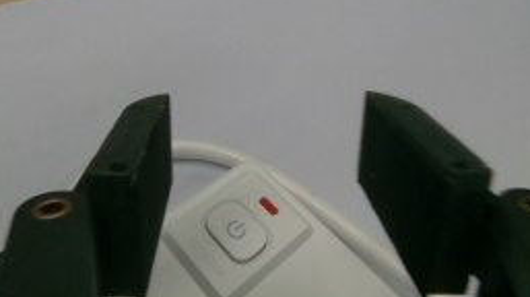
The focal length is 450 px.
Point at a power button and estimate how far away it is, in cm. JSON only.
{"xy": [234, 227], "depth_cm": 13.4}
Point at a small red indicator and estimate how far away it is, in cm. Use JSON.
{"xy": [267, 205], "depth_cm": 14.1}
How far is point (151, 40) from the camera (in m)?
0.226
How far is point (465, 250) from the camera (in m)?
0.073
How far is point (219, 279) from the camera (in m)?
0.124
